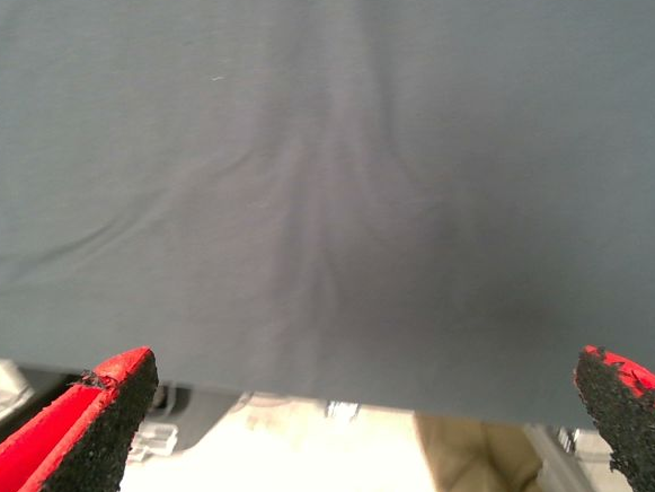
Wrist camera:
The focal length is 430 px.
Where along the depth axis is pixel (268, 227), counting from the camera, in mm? Around 226 millimetres.
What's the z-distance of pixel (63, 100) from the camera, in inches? 8 inches, roughly.
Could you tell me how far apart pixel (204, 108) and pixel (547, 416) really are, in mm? About 263 millimetres.
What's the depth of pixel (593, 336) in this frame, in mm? Close to 247 millimetres.
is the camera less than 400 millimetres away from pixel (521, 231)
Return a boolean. true
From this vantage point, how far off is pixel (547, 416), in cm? Approximately 26 centimetres.
